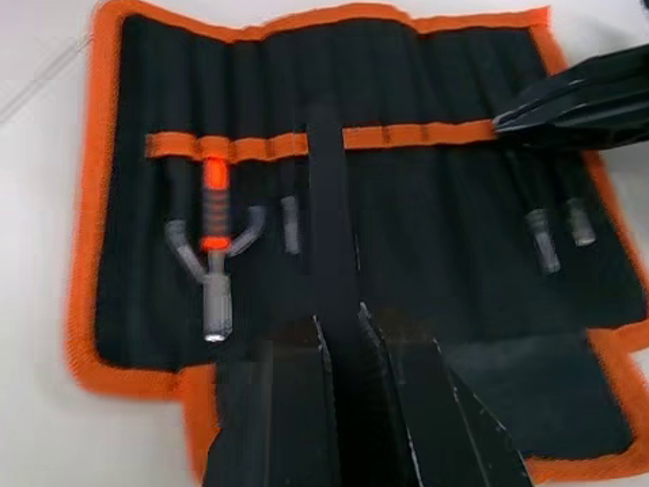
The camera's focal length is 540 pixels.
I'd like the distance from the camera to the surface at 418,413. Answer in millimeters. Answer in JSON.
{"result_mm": 64}
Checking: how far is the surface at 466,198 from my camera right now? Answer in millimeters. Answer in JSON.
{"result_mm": 213}
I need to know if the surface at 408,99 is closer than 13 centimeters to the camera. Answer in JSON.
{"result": false}
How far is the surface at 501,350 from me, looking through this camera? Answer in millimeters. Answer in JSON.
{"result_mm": 184}
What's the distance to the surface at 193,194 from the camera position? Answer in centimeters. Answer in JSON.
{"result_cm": 20.2}
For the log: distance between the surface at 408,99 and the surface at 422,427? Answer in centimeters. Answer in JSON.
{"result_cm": 18.7}
